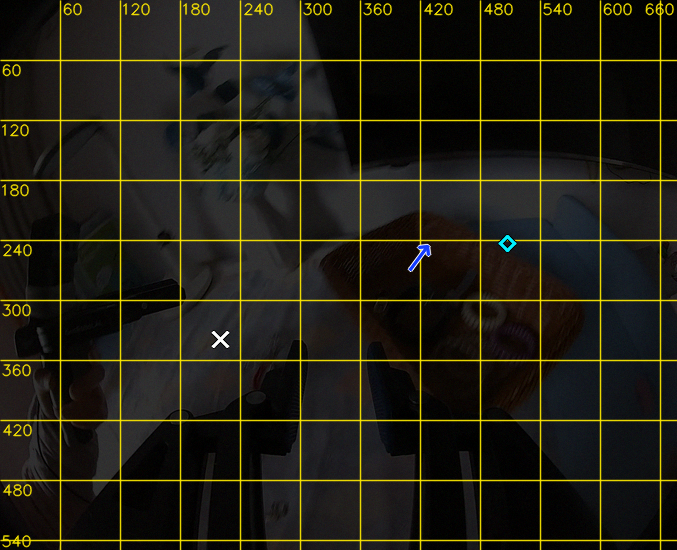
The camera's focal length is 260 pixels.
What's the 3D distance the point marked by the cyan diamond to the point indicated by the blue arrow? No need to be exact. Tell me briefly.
It's about 0.15 meters.
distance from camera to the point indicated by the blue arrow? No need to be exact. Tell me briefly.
0.38 meters, roughly.
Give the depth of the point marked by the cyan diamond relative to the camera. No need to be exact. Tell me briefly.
About 0.37 meters from the camera.
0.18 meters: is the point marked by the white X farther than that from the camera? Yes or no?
yes
